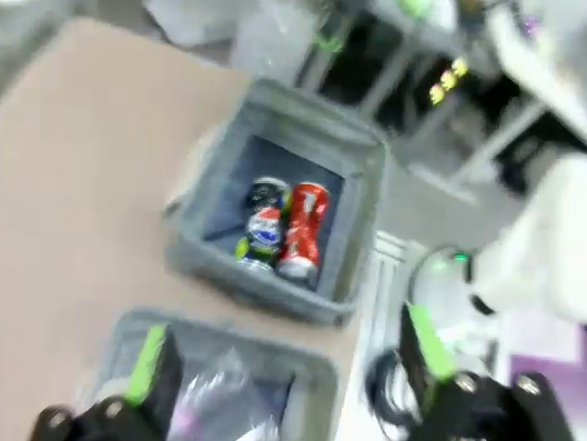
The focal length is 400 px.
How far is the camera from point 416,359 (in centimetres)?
11.7

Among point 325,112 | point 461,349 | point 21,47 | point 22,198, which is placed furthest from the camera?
point 21,47

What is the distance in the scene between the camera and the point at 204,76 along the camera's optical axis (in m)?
0.626

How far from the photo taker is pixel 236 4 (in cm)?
210.9

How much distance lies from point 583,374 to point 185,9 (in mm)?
2302

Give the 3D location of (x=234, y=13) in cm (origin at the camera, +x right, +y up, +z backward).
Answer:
(-32.0, 116.4, -205.2)

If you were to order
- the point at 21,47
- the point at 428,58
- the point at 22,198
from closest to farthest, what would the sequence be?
the point at 22,198 → the point at 21,47 → the point at 428,58

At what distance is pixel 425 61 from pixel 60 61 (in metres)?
1.829

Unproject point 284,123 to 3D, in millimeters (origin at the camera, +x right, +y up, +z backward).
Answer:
(-13, 145, -592)

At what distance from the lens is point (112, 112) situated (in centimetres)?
53.2

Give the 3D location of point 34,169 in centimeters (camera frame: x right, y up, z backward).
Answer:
(-33.9, 6.7, -45.1)

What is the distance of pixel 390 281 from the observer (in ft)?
2.447

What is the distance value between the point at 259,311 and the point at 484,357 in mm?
508

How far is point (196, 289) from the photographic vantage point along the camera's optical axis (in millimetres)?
467

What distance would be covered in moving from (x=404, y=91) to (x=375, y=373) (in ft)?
5.736

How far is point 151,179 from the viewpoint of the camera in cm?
50.9

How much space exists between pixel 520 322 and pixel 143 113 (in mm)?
823

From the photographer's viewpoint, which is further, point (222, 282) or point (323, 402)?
point (222, 282)

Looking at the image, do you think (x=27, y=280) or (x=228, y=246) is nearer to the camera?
(x=27, y=280)

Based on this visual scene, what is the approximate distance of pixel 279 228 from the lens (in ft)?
1.589

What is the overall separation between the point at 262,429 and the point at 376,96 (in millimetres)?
1441

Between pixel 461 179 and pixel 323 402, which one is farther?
pixel 461 179

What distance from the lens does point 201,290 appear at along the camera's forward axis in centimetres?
46.8
